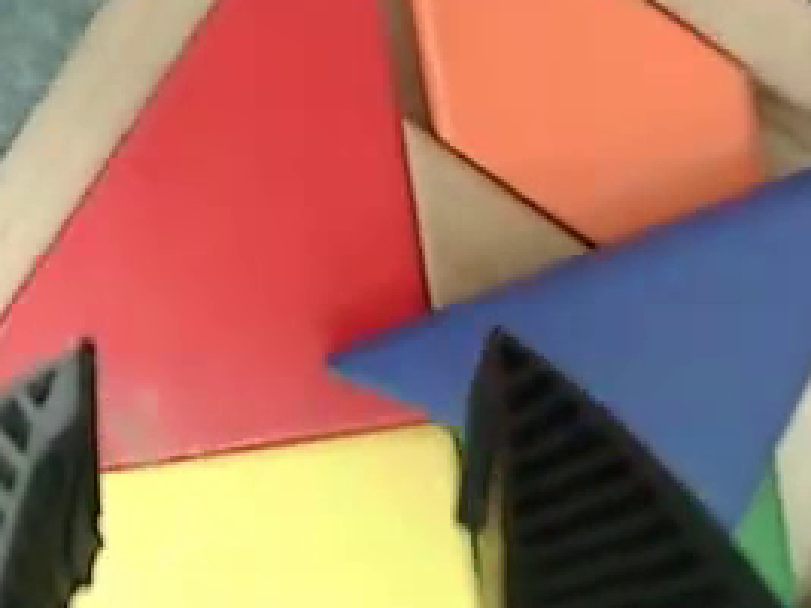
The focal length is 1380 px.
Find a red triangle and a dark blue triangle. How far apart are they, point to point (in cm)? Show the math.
Red triangle: pixel (238, 244), depth ≈ 14.4 cm
Dark blue triangle: pixel (697, 326), depth ≈ 13.9 cm
Offset across the image ≈ 4.7 cm
Depth offset = 14.4 − 13.9 = 0.5 cm
Total distance = √(offset across the image² + depth offset²) = √(4.7² + 0.5²) = 4.7 cm
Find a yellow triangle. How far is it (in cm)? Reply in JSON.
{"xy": [287, 594], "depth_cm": 15.2}
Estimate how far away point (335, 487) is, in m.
0.15
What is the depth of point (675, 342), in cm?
14.0
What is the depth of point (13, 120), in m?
0.15
